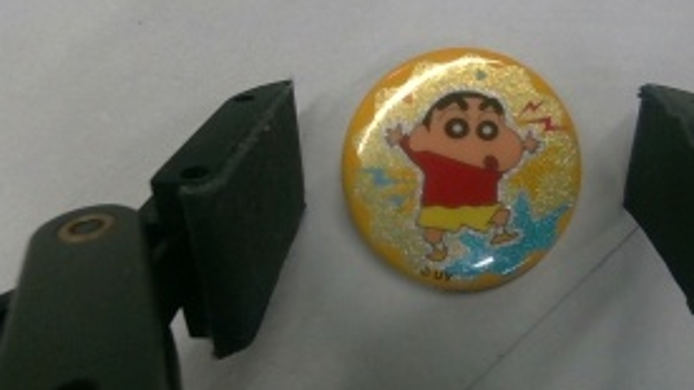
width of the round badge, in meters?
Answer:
0.043
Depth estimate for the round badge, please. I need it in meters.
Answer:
0.097
